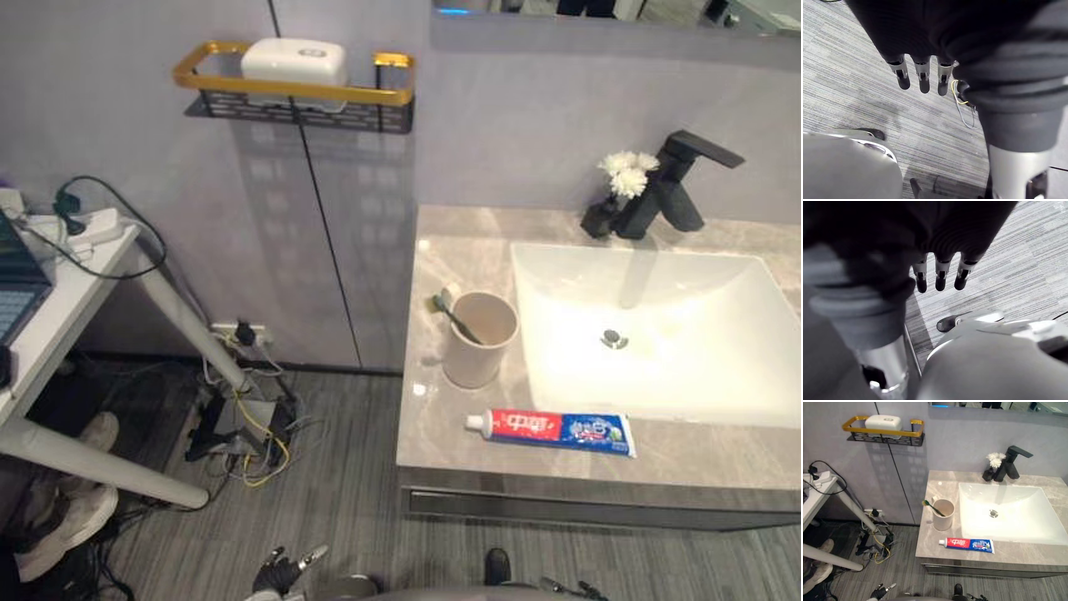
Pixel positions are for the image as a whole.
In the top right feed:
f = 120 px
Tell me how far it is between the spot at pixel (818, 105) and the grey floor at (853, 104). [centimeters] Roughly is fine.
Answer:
11 cm
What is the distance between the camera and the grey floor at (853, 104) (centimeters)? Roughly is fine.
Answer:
52 cm
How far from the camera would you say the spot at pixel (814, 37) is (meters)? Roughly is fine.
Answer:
0.50 m
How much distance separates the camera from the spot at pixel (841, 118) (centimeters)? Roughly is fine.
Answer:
50 cm
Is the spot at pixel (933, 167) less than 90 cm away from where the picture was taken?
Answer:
Yes
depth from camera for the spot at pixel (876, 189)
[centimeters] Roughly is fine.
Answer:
14 cm
